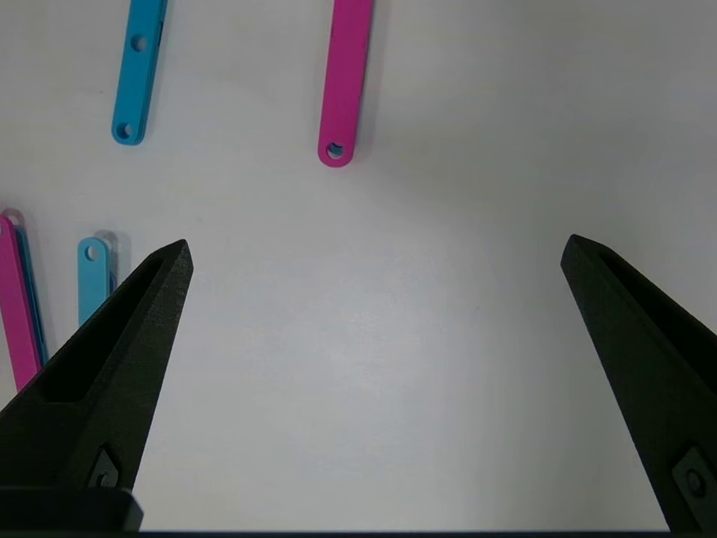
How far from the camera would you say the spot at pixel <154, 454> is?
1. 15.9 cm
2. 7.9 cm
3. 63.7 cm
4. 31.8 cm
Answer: 4. 31.8 cm
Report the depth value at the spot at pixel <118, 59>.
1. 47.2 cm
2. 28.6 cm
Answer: 2. 28.6 cm
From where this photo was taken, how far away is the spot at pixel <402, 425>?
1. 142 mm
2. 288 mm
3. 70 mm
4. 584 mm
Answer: 2. 288 mm
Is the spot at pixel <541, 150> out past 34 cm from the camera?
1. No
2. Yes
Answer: 1. No
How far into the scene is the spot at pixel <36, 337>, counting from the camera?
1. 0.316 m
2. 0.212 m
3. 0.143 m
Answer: 1. 0.316 m
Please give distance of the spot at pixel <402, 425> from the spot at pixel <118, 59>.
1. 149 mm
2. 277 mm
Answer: 2. 277 mm
